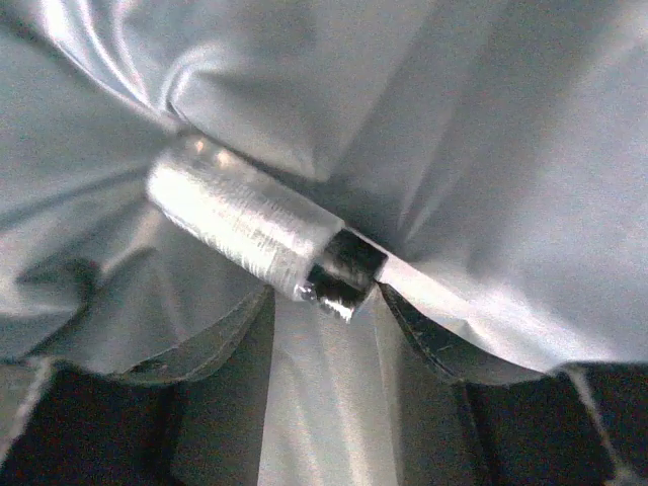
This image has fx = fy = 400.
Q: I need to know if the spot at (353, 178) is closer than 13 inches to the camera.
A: yes
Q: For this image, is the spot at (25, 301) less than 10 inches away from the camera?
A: yes
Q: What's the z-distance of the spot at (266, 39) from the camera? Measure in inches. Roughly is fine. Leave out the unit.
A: 5
